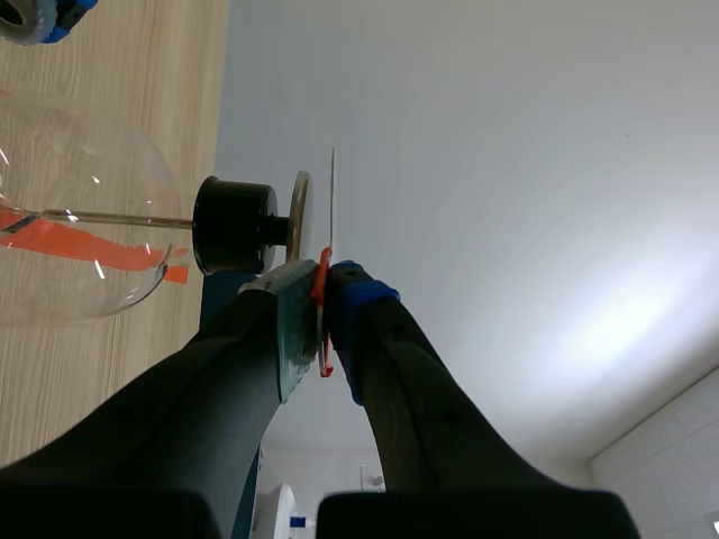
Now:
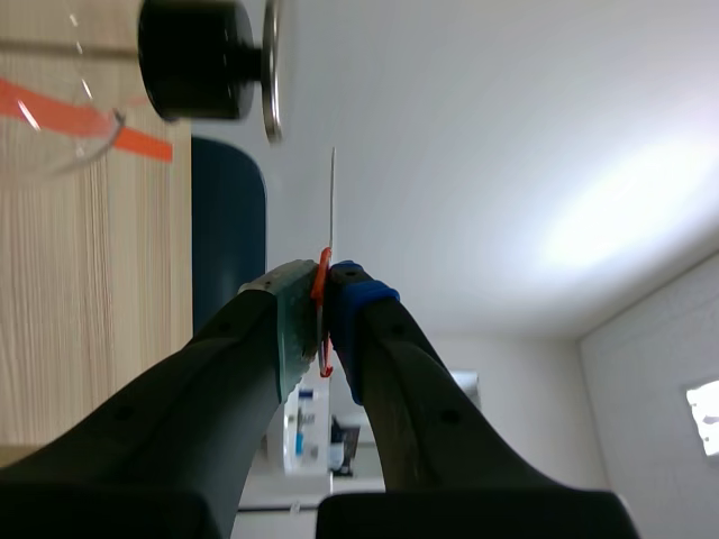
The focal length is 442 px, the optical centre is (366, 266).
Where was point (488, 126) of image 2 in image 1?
[481, 244]
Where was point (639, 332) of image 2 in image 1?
[653, 451]
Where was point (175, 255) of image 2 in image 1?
hidden
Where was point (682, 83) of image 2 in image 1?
[655, 208]
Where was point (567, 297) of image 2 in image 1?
[573, 411]
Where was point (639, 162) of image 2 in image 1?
[627, 277]
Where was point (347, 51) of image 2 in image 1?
[350, 179]
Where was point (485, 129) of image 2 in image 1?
[479, 247]
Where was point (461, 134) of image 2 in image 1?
[456, 251]
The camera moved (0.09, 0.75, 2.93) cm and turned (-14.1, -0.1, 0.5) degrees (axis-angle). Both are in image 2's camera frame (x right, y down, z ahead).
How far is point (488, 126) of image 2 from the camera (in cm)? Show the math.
Match in image 1: (481, 244)
Lens distortion: small
With the camera's turn undone = (481, 244) rotated by (14.1, 0.1, -0.5) degrees = (486, 130)
Parallax in y = 130 - 126 = 4 px, too small to triangulate
Depth ≈ 127.8 cm
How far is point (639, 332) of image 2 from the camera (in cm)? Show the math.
Match in image 1: (653, 451)
Lens distortion: small
With the camera's turn undone = (653, 451) rotated by (14.1, 0.1, -0.5) degrees = (636, 331)
Parallax in x = 636 - 639 = -3 px, too small to triangulate
Depth ≈ 227.6 cm
